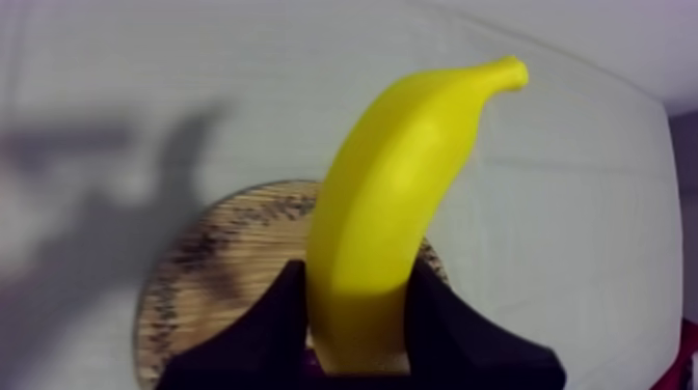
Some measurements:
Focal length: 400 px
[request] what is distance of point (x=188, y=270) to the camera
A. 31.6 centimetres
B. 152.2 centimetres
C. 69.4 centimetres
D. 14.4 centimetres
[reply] A.
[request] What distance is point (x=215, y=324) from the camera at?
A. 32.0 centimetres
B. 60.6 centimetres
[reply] A.
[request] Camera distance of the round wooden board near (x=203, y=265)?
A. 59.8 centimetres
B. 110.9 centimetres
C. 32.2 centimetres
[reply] C.
